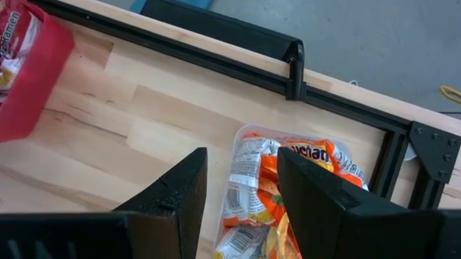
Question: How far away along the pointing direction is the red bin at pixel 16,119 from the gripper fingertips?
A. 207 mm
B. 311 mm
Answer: A. 207 mm

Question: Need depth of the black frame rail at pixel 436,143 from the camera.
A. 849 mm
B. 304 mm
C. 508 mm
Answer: B. 304 mm

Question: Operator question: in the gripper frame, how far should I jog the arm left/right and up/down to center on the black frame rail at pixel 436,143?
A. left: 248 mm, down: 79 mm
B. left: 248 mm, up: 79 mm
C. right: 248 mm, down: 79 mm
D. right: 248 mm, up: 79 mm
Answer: C. right: 248 mm, down: 79 mm

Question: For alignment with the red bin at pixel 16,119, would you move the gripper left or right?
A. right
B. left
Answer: B. left

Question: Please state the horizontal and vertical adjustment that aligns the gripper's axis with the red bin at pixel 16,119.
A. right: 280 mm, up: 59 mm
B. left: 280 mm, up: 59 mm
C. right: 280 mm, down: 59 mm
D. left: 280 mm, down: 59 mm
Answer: D. left: 280 mm, down: 59 mm

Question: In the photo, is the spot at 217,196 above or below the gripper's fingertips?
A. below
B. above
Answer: A. below

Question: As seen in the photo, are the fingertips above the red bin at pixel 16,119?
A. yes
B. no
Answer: B. no

